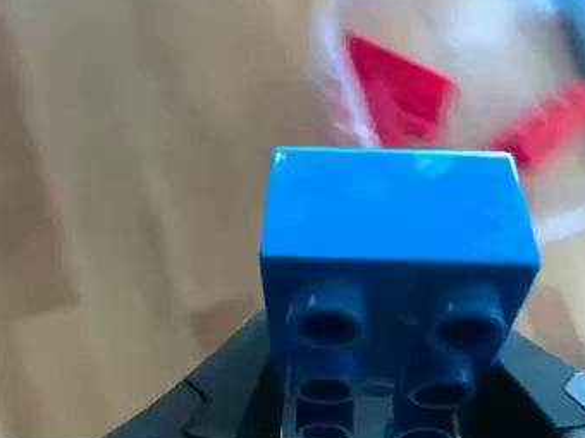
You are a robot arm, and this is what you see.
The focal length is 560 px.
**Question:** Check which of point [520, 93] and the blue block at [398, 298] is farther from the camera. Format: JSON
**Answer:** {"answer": "point [520, 93]"}

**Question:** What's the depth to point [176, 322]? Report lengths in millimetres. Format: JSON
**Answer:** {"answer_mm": 267}

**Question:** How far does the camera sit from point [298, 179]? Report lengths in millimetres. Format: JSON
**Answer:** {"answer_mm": 73}

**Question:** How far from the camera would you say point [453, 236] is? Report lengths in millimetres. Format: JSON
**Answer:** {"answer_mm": 66}

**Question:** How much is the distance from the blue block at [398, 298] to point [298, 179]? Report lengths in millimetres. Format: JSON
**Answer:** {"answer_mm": 20}

